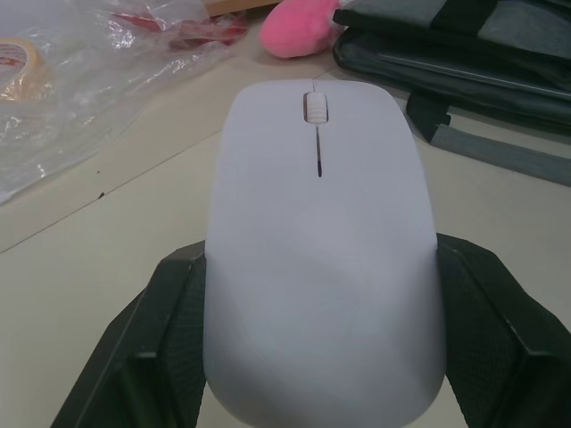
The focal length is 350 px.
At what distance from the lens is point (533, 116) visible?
27.4 cm

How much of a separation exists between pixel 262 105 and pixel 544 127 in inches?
10.52

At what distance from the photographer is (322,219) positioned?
8.5cm

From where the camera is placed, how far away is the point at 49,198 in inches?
11.10

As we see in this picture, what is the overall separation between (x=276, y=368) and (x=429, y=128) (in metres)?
0.271

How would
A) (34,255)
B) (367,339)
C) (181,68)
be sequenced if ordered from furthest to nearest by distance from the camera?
(181,68)
(34,255)
(367,339)

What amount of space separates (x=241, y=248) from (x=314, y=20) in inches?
14.16

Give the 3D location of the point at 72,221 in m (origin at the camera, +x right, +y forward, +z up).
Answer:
(-0.160, 0.262, -0.007)

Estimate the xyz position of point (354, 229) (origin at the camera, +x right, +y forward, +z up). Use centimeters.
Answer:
(1.6, 8.4, -0.4)

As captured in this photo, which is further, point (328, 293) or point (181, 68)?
point (181, 68)

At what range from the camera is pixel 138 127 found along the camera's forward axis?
341 mm

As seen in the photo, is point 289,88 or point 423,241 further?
point 289,88

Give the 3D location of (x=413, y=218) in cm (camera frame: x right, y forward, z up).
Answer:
(3.1, 8.7, -0.1)

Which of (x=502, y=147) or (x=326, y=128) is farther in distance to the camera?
(x=502, y=147)

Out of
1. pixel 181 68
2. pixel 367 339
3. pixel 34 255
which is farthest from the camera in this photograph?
pixel 181 68

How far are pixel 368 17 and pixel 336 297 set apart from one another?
321mm

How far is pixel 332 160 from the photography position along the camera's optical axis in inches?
3.78

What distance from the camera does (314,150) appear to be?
0.099 metres

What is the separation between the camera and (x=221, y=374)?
3.02 inches

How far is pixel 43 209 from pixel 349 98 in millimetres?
267

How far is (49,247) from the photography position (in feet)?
0.808

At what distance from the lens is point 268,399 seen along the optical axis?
0.075 metres

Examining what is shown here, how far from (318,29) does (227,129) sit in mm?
318
